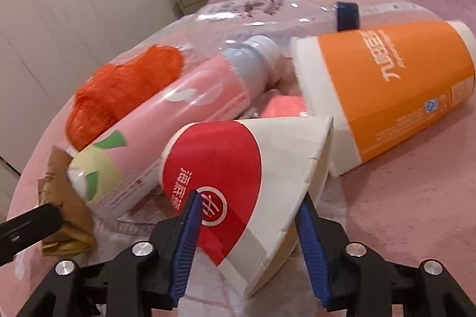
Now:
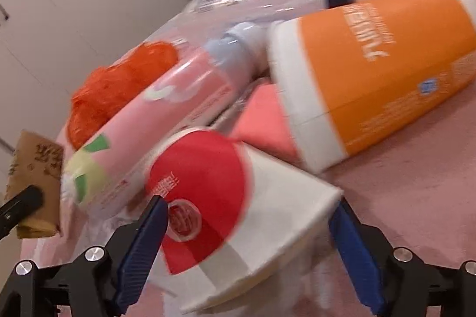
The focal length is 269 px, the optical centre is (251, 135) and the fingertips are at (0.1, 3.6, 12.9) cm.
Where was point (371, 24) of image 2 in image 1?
[386, 49]
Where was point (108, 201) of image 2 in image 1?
[119, 201]
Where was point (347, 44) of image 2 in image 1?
[367, 65]
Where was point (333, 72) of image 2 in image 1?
[354, 88]
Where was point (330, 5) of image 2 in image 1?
[339, 28]
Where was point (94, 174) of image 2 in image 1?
[107, 172]
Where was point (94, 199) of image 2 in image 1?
[106, 198]
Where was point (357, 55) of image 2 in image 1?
[375, 75]
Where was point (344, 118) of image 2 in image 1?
[362, 129]
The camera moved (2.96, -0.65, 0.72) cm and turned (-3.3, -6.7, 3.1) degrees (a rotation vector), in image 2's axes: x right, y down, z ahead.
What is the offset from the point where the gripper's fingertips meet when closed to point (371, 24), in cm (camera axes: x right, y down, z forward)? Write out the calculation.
In image 1: (386, 49)
Lens distortion: too large to triangulate
Depth ≈ 11.2 cm
Right of the camera ≈ 5.8 cm
Down from the camera ≈ -5.3 cm
From the fingertips = (right, down, depth) - fingertips = (5.8, -5.3, 11.2) - (0.1, 3.6, 12.9) = (5.7, -8.9, -1.7) cm
Would closing now pinch that exact spot? no
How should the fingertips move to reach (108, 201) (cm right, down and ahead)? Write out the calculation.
In image 1: (119, 201)
Lens distortion: too large to triangulate
Depth ≈ 14.8 cm
Right of the camera ≈ -8.9 cm
Down from the camera ≈ 4.2 cm
From the fingertips = (right, down, depth) - fingertips = (-8.9, 4.2, 14.8) - (0.1, 3.6, 12.9) = (-9.0, 0.6, 1.9) cm
Would closing now pinch that exact spot? no
